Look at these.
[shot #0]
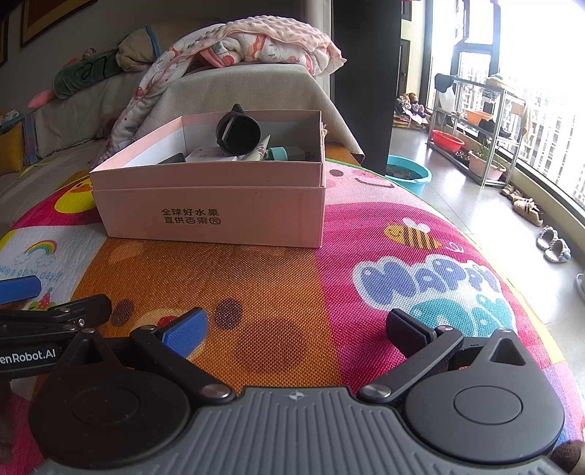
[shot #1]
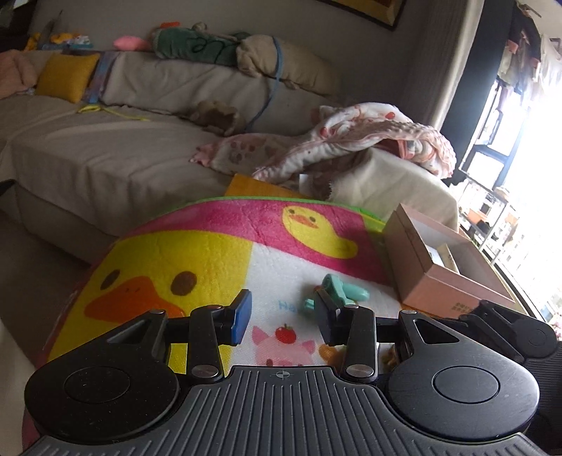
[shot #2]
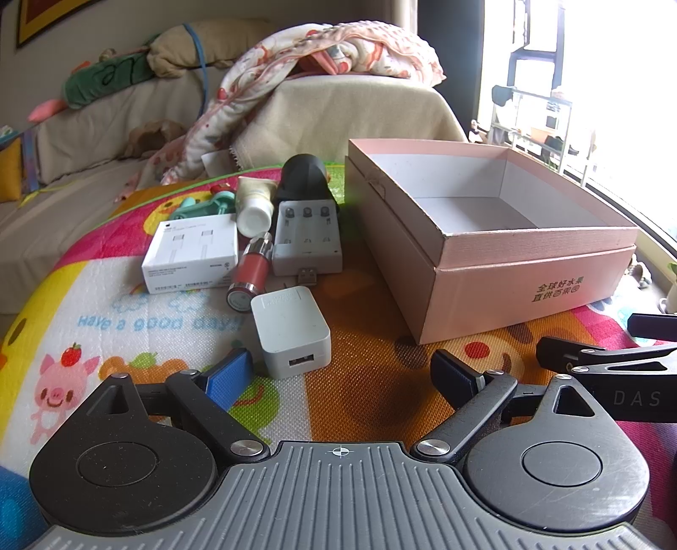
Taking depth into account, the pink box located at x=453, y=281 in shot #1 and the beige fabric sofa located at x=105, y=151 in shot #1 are 774 mm apart.
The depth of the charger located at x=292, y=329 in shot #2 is 150 mm.
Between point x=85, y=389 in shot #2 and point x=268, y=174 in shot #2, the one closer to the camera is point x=85, y=389 in shot #2.
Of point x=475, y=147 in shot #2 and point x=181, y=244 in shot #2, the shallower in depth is point x=181, y=244 in shot #2.
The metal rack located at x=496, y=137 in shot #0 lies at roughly 1403 mm from the camera.
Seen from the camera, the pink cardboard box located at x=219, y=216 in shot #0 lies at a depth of 192 mm.
